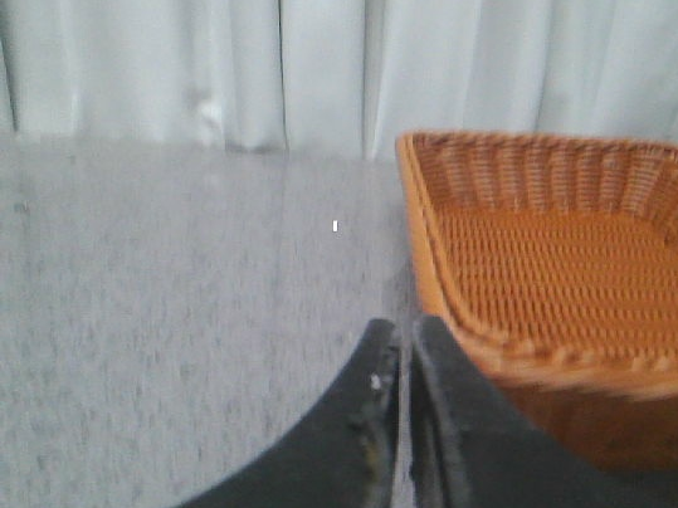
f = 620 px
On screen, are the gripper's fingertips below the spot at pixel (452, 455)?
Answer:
no
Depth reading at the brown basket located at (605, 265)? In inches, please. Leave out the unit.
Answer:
16.3
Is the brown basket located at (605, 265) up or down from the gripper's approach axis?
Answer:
down
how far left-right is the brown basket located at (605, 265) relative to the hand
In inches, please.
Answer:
5.5 right
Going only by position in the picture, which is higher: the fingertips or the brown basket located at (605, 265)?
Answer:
the brown basket located at (605, 265)
